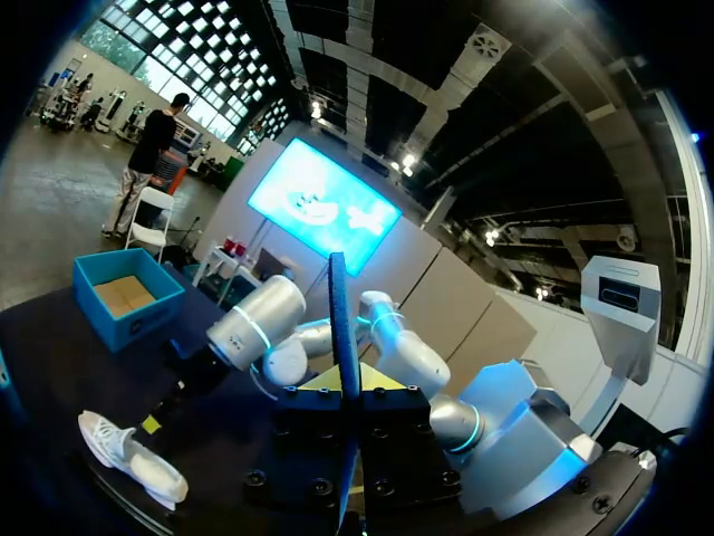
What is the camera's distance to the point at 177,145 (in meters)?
2.056

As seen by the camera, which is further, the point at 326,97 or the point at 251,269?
the point at 326,97

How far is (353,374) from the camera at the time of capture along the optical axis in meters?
0.089

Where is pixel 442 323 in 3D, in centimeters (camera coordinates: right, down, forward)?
(87.1, 49.6, 221.2)

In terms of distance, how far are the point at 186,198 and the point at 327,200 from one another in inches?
166.94

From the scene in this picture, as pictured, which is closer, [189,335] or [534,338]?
[189,335]

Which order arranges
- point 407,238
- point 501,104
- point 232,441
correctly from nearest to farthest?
1. point 232,441
2. point 407,238
3. point 501,104

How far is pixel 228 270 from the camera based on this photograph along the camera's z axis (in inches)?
82.81

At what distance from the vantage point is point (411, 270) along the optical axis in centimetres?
216.8

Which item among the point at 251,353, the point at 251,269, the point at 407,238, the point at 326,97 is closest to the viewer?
the point at 251,353

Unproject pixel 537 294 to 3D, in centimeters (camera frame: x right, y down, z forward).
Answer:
(554.5, 62.7, 561.0)

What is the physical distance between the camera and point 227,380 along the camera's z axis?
26.82 inches

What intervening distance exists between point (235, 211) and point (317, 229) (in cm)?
130.4

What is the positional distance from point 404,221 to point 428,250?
0.357 meters

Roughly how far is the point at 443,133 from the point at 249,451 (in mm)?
5752

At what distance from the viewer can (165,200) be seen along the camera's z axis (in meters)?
1.976

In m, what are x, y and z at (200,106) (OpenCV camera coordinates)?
(-4.199, -4.524, 4.129)

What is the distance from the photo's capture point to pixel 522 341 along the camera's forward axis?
7.127ft

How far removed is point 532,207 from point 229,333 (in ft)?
18.968

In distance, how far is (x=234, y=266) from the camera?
1.820 m

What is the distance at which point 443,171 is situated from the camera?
564.7 centimetres

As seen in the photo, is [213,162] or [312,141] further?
[312,141]

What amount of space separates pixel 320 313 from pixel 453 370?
1553mm
